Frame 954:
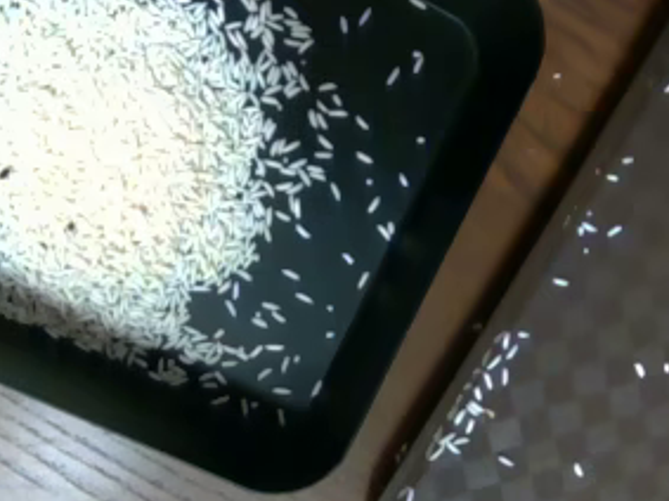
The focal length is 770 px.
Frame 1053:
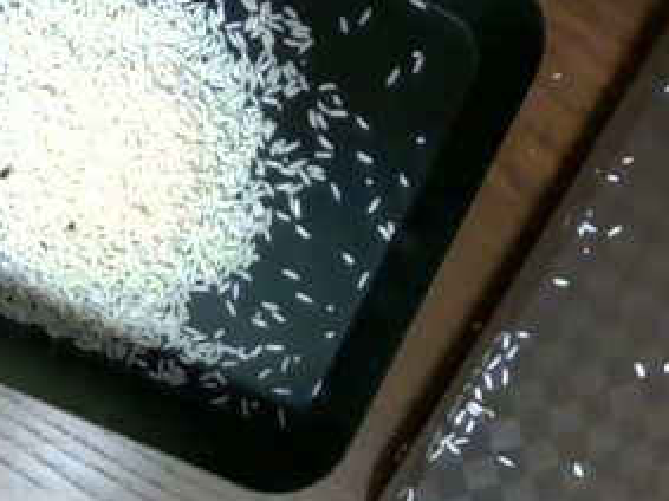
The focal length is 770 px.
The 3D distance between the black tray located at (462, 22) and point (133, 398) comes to 17.9 centimeters.
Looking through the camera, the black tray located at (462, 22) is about 27.7 centimeters away.
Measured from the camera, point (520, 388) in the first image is 29.4 centimeters away.
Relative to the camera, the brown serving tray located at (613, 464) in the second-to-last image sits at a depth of 30.0 centimeters.
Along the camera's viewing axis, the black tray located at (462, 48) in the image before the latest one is 28.0 centimeters out.
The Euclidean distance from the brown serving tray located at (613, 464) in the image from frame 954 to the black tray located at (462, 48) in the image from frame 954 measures 17.1 centimeters.
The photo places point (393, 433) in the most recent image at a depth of 29.4 centimeters.
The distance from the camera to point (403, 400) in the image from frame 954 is 29.3 centimeters.
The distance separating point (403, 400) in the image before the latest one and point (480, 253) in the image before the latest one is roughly 6.3 centimeters.
